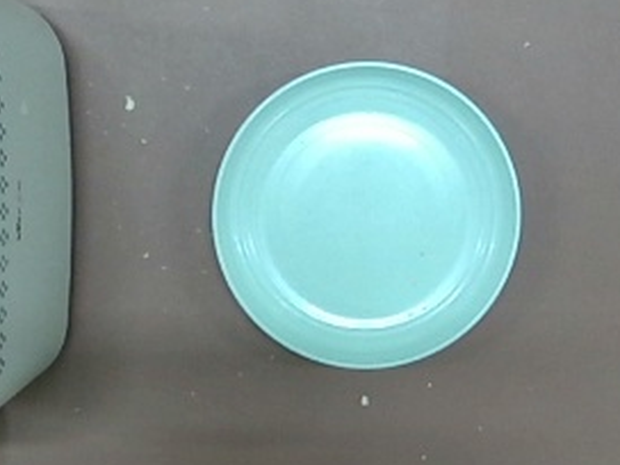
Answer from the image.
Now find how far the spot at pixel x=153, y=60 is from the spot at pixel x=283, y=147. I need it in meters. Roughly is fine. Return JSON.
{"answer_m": 0.10}
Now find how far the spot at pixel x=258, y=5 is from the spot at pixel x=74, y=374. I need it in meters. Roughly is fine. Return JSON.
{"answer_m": 0.28}
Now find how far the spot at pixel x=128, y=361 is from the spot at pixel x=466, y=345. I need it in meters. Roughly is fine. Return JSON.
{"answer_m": 0.23}
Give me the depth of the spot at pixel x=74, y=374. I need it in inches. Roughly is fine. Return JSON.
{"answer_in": 24}
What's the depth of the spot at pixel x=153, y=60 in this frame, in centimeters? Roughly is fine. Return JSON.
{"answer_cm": 58}
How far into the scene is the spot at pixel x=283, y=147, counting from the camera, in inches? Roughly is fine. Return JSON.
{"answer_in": 23}
